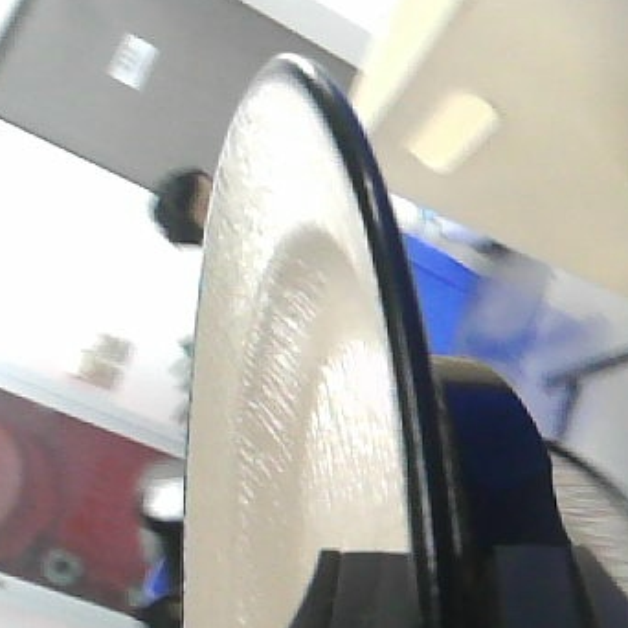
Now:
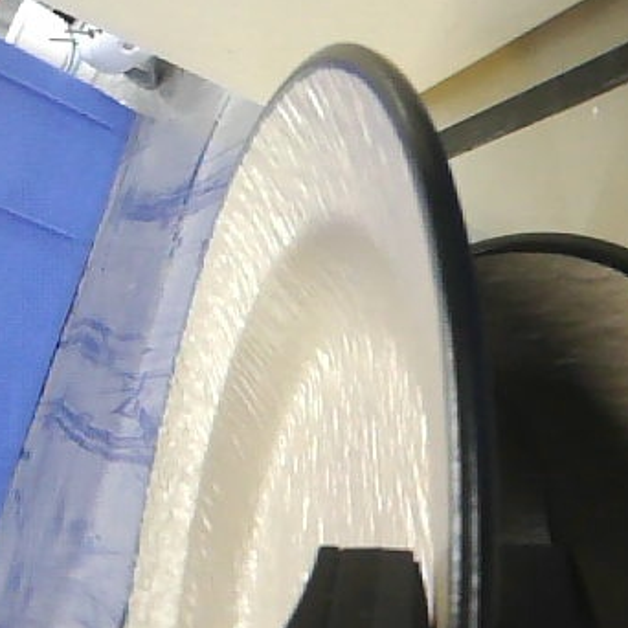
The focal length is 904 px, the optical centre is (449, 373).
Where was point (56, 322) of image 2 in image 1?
hidden
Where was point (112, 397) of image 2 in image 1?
hidden
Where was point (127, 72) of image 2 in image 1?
[473, 246]
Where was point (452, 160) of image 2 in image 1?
out of view
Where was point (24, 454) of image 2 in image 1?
hidden
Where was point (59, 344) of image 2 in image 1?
hidden
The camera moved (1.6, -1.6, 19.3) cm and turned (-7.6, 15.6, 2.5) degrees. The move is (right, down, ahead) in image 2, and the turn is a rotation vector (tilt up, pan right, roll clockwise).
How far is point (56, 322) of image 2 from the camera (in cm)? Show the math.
Same point in image 1: hidden, so can't triangulate
Depth ≈ 69.9 cm
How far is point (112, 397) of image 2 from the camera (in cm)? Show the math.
Same point in image 1: hidden, so can't triangulate
Depth ≈ 55.7 cm
